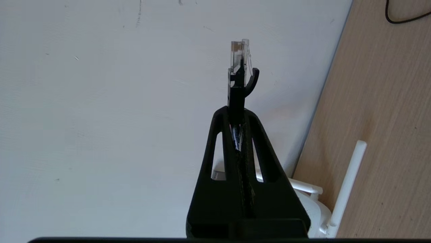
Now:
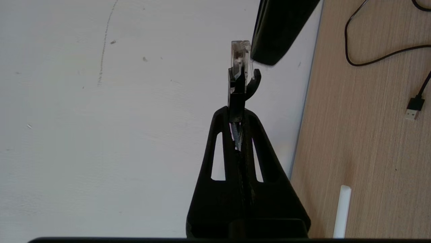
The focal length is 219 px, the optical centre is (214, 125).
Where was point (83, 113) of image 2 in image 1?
[124, 52]
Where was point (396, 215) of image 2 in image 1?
[406, 169]
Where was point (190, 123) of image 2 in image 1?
[219, 70]
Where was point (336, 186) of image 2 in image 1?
[352, 142]
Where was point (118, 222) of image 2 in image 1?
[152, 154]
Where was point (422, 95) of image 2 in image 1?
out of view
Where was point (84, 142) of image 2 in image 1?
[124, 79]
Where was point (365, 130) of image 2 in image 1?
[390, 90]
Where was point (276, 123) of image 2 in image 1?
[300, 79]
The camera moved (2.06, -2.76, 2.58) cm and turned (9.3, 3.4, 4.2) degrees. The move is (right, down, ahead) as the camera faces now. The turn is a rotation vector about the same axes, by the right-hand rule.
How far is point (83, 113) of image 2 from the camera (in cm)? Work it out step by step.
Match in image 1: (124, 52)
Lens distortion: small
Without the rotation = (124, 52) rotated by (-9.3, -3.4, -4.2) degrees = (108, 95)
Parallax in x = 108 - 83 = 25 px
Pixels from centre = 108 - 214 = -106 px
Depth = (focal length * move right - pixels from centre * move ahead) / parallax = (219 * 2.06 - (-106) * 2.58) / 25 = (451.14 - (-273.48)) / 25 = 724.62 / 25 = 29.0 cm
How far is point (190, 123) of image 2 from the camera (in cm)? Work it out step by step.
Match in image 1: (219, 70)
Lens distortion: small
Without the rotation = (219, 70) rotated by (-9.3, -3.4, -4.2) degrees = (203, 107)
Parallax in y = 107 - 123 = -16 px
Pixels from centre = 107 - 125 = -18 px
Depth = (focal length * move down - pixels from centre * move ahead) / parallax = (219 * (-2.76) - (-18) * 2.58) / (-16) = (-604.44 - (-46.44)) / (-16) = -558 / (-16) = 34.9 cm
